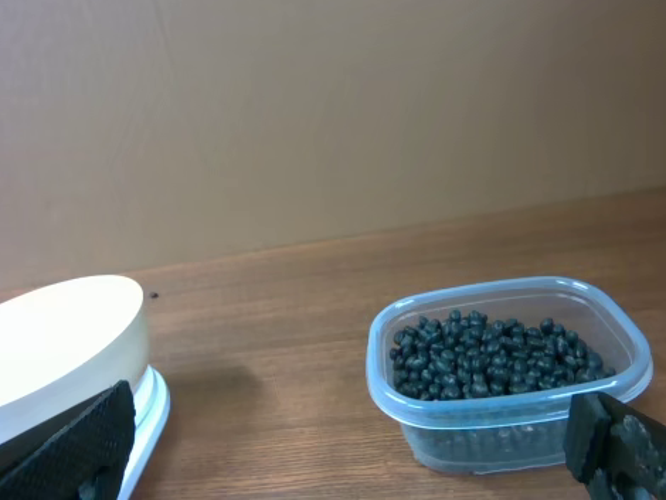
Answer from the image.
the bowl located at (490,435) width estimate	6.1 inches
